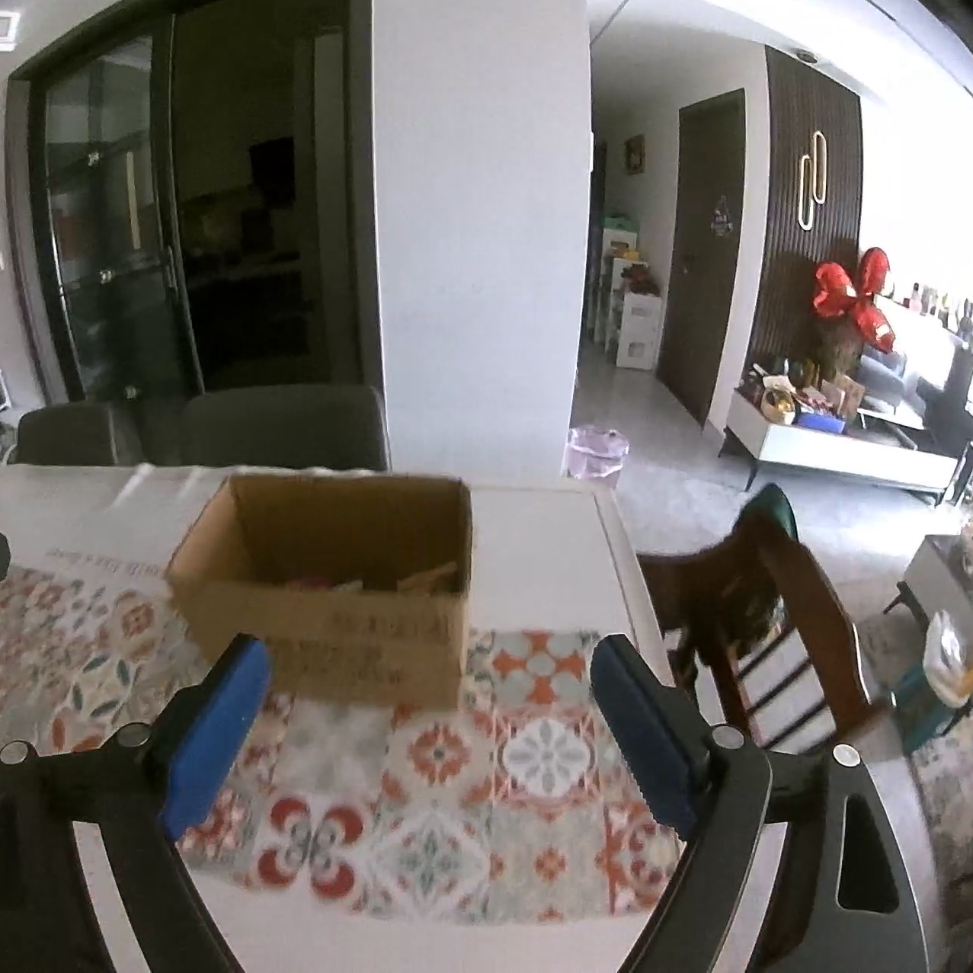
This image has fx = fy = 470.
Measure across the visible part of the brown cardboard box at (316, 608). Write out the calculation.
True size ≈ 19.9 cm
Edges: (313, 696), (323, 476)
Size in the image = √((323 − 313)² + (696 − 476)²) = 220 px
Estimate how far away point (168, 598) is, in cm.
49.4
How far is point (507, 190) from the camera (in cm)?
105.0
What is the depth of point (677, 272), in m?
2.65
